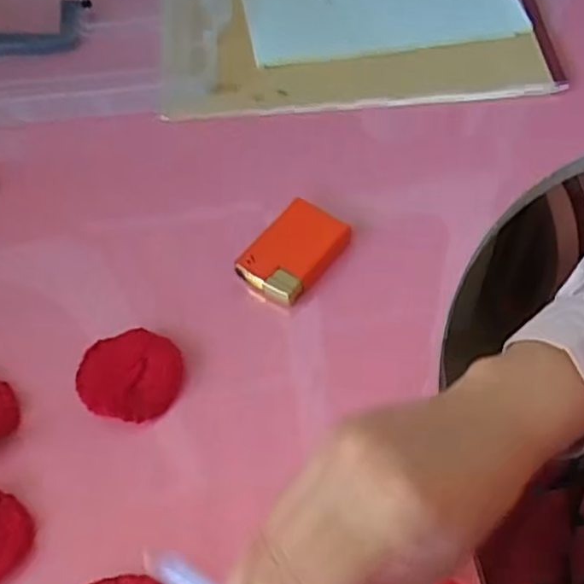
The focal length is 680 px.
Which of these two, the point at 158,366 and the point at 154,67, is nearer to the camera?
the point at 158,366

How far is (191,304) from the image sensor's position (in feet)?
3.020

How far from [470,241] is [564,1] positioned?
31.0 cm

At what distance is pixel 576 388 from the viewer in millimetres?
261

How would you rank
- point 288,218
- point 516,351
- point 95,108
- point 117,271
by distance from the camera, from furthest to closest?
1. point 117,271
2. point 95,108
3. point 288,218
4. point 516,351

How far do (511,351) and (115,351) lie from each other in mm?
192

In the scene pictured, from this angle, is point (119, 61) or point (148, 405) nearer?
point (148, 405)

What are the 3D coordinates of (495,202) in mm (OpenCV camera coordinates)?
(247, -107, 805)

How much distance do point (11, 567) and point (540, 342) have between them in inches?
9.63

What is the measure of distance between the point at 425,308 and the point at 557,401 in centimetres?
65.4

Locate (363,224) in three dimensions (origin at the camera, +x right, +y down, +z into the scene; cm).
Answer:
(8.8, -7.9, 82.2)

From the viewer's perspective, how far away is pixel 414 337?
3.077ft

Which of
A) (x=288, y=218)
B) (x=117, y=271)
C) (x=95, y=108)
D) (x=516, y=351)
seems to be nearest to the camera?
(x=516, y=351)

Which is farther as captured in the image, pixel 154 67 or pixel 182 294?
pixel 182 294

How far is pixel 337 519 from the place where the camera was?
0.207 meters

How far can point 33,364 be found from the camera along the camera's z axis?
0.889 meters

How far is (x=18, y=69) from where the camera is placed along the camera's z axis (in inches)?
18.19

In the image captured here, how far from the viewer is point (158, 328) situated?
0.923m

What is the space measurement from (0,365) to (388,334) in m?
0.489

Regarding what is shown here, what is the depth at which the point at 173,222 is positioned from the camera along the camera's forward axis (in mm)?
853

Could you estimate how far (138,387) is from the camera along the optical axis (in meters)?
0.331

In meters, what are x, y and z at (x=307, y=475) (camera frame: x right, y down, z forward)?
(0.006, 0.063, 0.228)

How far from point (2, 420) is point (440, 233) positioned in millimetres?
604
